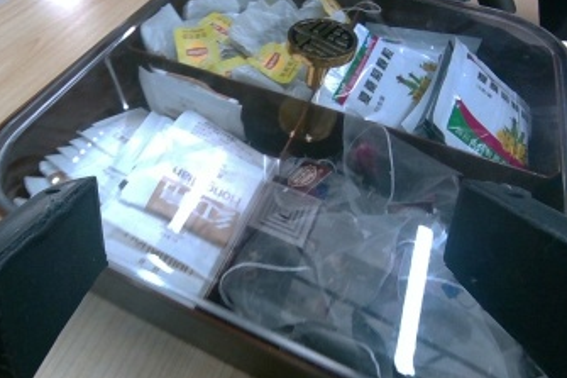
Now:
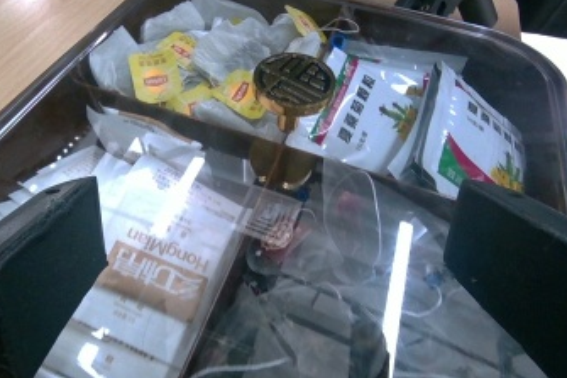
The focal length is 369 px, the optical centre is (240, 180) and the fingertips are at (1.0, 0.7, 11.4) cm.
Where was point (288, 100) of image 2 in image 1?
[316, 53]
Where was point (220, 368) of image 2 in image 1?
[253, 264]
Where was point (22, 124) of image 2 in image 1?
[80, 85]
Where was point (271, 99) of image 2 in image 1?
[302, 54]
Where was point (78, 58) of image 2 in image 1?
[131, 29]
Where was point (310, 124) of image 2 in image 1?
[334, 87]
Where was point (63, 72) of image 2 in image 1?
[117, 40]
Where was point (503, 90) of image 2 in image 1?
[513, 70]
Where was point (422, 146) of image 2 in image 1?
[433, 106]
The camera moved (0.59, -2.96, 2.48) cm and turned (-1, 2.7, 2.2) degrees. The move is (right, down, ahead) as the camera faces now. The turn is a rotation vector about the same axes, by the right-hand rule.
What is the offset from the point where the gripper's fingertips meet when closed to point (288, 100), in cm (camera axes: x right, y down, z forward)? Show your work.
Same point in image 1: (316, 53)
Lens distortion: small
Corrected for the turn = (316, 53) rotated by (1, -2.7, -2.2) degrees = (293, 44)
Parallax in y = 44 − 100 = -56 px
Pixels from centre = 44 − 180 = -136 px
Depth = (focal length × move down − pixels from centre × move ahead) ÷ parallax = (369 × (-2.96) − (-136) × 2.48) ÷ (-56) = (-1092.24 − (-337.28)) ÷ (-56) = -754.96 ÷ (-56) = 13.5 cm
Right of the camera = (x − centre x) × depth ÷ focal length = (288 − 240) × 13.5 ÷ 369 = 1.8 cm
Down from the camera = (y − centre y) × depth ÷ focal length = (100 − 180) × 13.5 ÷ 369 = -2.9 cm
From the fingertips = (right, down, depth) − fingertips = (1.8, -2.9, 13.5) − (1.0, 0.7, 11.4) = (0.8, -3.6, 2.1) cm
Would closing now pinch that exact spot? no
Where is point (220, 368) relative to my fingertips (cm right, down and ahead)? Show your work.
Same point in image 1: (253, 264)
Lens distortion: small
Corrected for the turn = (253, 264) rotated by (1, -2.7, -2.2) degrees = (239, 257)
Parallax in y = 257 − 368 = -111 px
Pixels from centre = 257 − 180 = 77 px
Depth = (focal length × move down − pixels from centre × move ahead) ÷ parallax = (369 × (-2.96) − 77 × 2.48) ÷ (-111) = (-1092.24 − 190.96) ÷ (-111) = -1283.2 ÷ (-111) = 11.6 cm
Right of the camera = (x − centre x) × depth ÷ focal length = (220 − 240) × 11.6 ÷ 369 = -0.6 cm
Down from the camera = (y − centre y) × depth ÷ focal length = (368 − 180) × 11.6 ÷ 369 = 5.9 cm
From the fingertips = (right, down, depth) − fingertips = (-0.6, 5.9, 11.6) − (1.0, 0.7, 11.4) = (-1.6, 5.2, 0.2) cm
Would closing now pinch that exact spot? no
